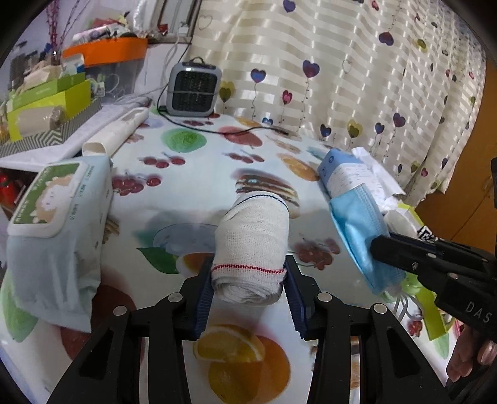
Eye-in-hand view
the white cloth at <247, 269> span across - 1.7 in
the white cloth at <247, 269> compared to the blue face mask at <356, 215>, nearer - The white cloth
